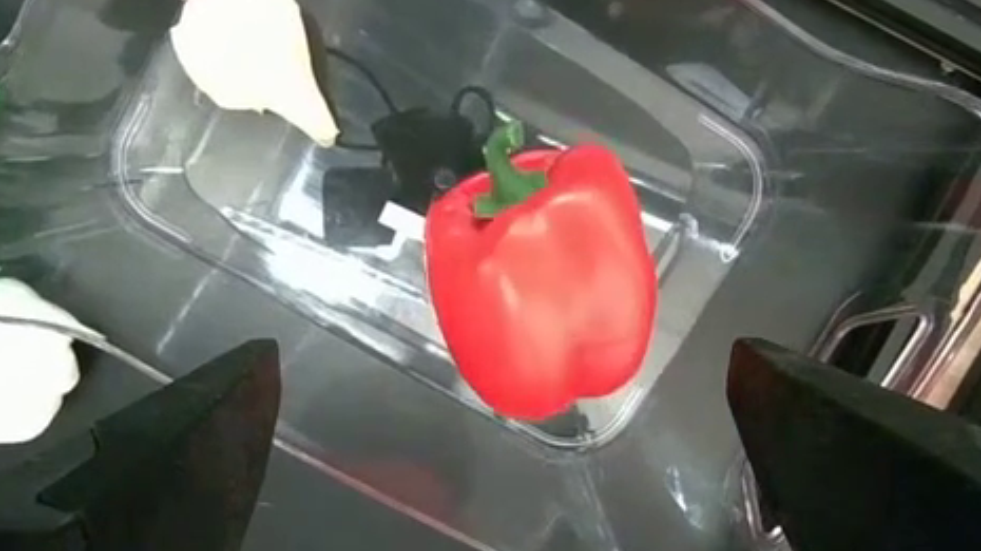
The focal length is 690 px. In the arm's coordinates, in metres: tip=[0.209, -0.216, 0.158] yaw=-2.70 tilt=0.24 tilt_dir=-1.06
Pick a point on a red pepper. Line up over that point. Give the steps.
Red pepper: pixel (539, 286)
Going straight down, the gripper lands at: (496, 286)
Offset right in the image: about 0.013 m
Offset up in the image: about 0.001 m
Image right, in the arm's axes = (cos(yaw), sin(yaw)) = (cos(-2.70), sin(-2.70)) = (-0.904, -0.427)
Image up, in the arm's axes = (-sin(yaw), cos(yaw)) = (0.427, -0.904)
Move = offset right * image right + offset up * image up = 0.013 * (-0.904, -0.427) + 0.001 * (0.427, -0.904) = (-0.011, -0.006) m
New position = tip + move = (0.209, -0.216) + (-0.011, -0.006) = (0.198, -0.222) m
Distance to move = sqrt((-0.011)^2 + (-0.006)^2) = 0.013 m
Lined up before the move (within 0.02 m)? 0.013 < 0.02, so yes
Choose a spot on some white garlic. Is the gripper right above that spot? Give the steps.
White garlic: pixel (254, 55)
Going straight down, the gripper lands at: (496, 286)
Offset right in the image: about -0.080 m
Offset up in the image: about 0.072 m
Image right, in the arm's axes = (cos(yaw), sin(yaw)) = (cos(-2.70), sin(-2.70)) = (-0.904, -0.427)
Image up, in the arm's axes = (-sin(yaw), cos(yaw)) = (0.427, -0.904)
Move = offset right * image right + offset up * image up = -0.080 * (-0.904, -0.427) + 0.072 * (0.427, -0.904) = (0.103, -0.031) m
New position = tip + move = (0.209, -0.216) + (0.103, -0.031) = (0.312, -0.247) m
Distance to move = sqrt(0.103^2 + (-0.031)^2) = 0.108 m
Lined up (within 0.02 m)? 0.108 >= 0.02, so no
